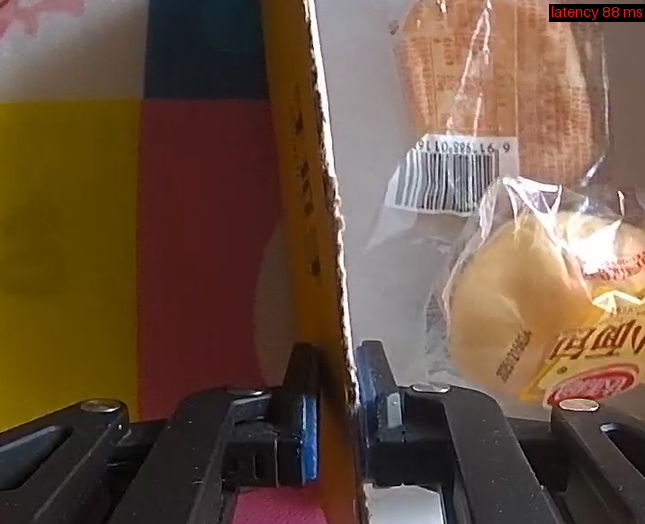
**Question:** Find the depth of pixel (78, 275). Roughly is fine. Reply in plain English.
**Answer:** Its depth is about 19 cm.

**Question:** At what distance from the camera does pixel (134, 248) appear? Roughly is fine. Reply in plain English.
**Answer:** 19 cm, roughly.

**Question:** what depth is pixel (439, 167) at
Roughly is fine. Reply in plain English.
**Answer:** That's 17 cm.

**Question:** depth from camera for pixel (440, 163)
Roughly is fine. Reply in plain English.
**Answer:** It's roughly 17 cm from the lens.

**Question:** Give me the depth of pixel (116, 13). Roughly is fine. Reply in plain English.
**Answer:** I'd estimate 20 cm.

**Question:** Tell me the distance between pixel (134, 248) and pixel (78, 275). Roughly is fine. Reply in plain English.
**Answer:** Looks like 2 cm.

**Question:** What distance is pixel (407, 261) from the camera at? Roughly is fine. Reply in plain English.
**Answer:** It's about 18 cm away.

